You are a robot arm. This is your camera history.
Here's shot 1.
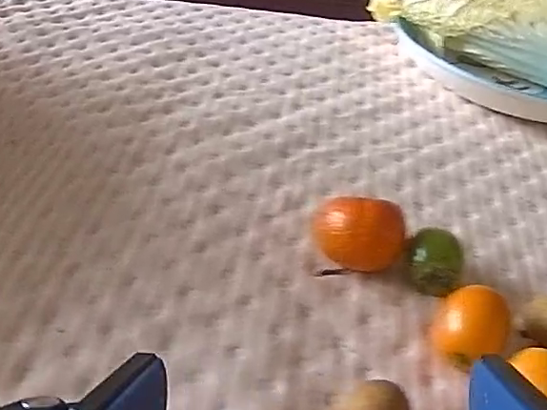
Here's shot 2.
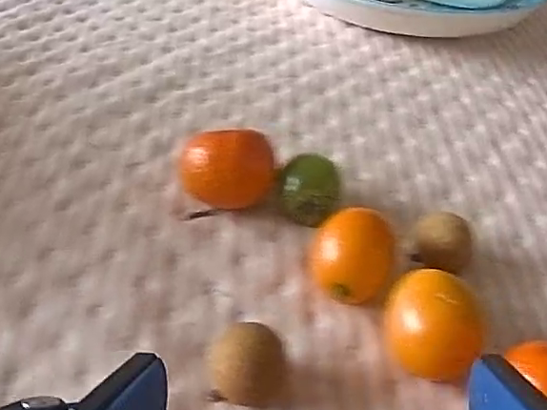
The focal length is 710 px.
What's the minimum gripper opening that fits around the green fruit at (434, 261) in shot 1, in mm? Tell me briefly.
The physical width of the green fruit at (434, 261) in shot 1 comes out to 26 mm.
